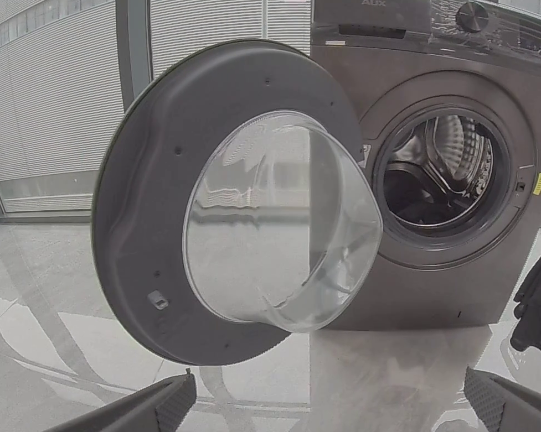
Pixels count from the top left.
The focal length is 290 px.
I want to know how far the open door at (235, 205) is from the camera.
31.8 cm
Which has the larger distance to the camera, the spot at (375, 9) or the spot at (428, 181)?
the spot at (428, 181)
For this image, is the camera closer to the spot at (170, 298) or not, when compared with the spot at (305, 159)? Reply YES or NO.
YES
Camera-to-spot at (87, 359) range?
72.3 cm
